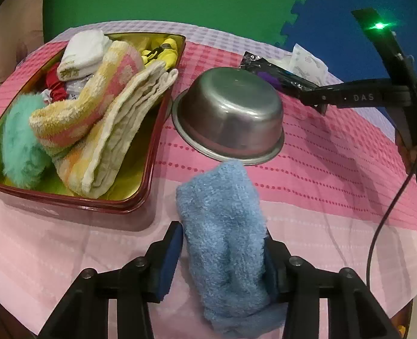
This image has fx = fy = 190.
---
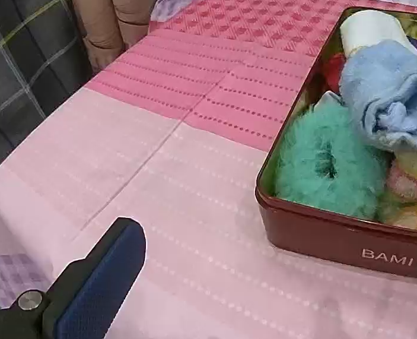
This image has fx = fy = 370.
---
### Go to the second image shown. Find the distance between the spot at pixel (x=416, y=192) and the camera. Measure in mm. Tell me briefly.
172 mm from the camera.

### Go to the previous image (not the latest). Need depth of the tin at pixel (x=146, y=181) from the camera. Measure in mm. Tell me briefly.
Around 88 mm.

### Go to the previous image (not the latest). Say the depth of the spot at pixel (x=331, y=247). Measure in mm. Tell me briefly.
Looks like 138 mm.

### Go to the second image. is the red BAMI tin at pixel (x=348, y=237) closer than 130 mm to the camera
no

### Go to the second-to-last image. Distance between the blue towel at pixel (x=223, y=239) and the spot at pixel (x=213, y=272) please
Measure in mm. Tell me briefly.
roughly 20 mm

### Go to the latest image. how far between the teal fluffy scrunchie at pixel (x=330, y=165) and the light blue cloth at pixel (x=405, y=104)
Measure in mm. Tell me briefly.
approx 64 mm

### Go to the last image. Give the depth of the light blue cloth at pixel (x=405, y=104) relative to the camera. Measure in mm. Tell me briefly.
Roughly 154 mm from the viewpoint.

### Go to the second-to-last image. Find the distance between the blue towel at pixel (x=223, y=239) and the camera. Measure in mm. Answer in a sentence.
Its depth is about 98 mm.

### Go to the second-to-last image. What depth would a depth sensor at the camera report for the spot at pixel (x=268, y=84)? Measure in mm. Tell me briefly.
Estimated at 174 mm.

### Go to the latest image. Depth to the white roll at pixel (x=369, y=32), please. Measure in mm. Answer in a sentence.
It's about 252 mm away.

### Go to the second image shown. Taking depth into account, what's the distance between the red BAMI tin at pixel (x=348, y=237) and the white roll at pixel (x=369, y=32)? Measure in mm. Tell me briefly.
About 171 mm apart.

